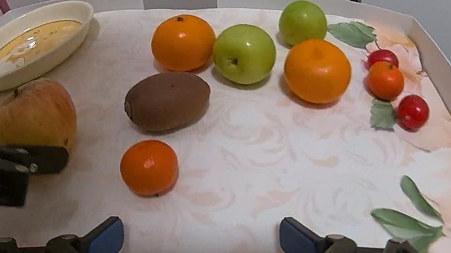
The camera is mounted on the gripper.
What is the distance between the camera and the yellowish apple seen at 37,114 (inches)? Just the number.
6.6
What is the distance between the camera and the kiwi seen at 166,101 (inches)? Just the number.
7.9
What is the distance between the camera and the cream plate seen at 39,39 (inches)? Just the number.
13.6
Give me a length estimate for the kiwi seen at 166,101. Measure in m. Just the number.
0.065
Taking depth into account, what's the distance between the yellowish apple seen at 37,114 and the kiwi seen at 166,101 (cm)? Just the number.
9.0
